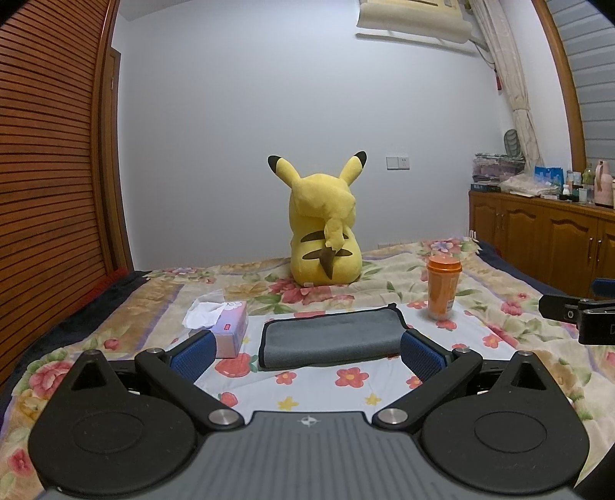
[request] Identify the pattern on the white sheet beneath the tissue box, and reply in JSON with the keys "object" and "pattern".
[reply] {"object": "white sheet", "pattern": "scattered flowers"}
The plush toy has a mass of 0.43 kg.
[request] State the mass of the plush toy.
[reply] 0.43 kg
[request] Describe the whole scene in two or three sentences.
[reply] A black gripper with blue pads reaches toward a bed or similar surface covered in floral fabric, where a tissue box, a grey mat-like item with a dark border and an orange lidded container sit on a white flowered sheet. A yellow plush toy sits behind them with its back to the camera, against a plain pale wall. Slatted brown wood is on the left, and a wooden cabinet with assorted items on top is on the right.
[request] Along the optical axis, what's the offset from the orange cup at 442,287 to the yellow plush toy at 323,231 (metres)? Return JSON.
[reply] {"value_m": 0.31}
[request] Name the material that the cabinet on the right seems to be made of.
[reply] Brown wood
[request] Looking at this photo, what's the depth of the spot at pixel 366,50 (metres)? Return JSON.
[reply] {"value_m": 1.57}
